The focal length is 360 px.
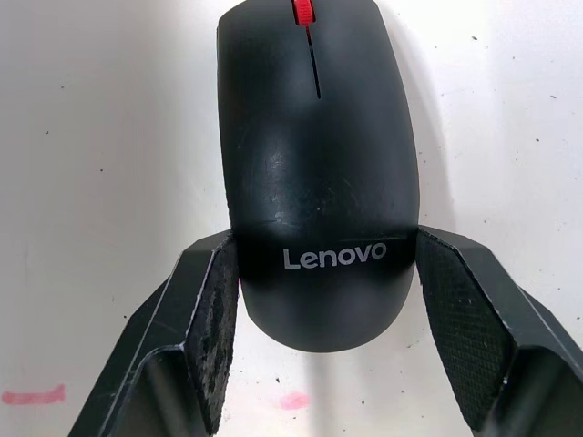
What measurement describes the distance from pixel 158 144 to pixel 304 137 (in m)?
0.06

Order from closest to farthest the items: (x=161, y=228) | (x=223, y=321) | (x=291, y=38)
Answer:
(x=223, y=321) → (x=291, y=38) → (x=161, y=228)

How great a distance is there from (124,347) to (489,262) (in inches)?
2.64

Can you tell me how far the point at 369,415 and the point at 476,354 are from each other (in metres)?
0.07

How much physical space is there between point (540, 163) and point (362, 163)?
0.267 feet

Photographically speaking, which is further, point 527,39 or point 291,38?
point 527,39

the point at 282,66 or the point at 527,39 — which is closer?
the point at 282,66

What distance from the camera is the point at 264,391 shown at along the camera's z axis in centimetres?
12.0

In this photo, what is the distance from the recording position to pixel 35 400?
0.382 feet

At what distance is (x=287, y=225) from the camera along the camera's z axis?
3.42 inches

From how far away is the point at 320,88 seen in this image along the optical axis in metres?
0.09

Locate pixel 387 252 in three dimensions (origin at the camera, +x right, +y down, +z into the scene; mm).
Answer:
(24, 9, 89)

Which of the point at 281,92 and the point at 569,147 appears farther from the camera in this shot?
the point at 569,147

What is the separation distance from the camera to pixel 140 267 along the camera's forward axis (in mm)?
121

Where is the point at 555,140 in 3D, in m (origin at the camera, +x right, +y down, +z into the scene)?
(0.096, -0.028, 0.128)

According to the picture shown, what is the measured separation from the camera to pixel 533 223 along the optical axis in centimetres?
12.5

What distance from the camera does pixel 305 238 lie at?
0.09 meters

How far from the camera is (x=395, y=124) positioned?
9.8 centimetres

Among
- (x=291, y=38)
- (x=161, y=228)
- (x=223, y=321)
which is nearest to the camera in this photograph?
(x=223, y=321)

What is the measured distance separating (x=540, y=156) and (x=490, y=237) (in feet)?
0.12

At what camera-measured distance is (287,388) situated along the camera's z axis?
120 millimetres

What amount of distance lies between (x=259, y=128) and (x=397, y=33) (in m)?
0.07

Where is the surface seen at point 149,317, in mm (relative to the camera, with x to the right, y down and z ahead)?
(-24, 17, 60)
